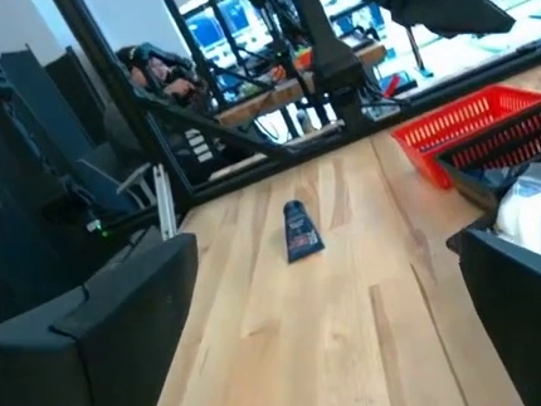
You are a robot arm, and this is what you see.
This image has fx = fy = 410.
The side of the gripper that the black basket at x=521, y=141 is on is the right.
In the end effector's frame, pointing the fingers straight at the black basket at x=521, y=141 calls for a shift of 22.5cm to the right and 5.2cm down.
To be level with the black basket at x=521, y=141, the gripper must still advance 33.3cm.
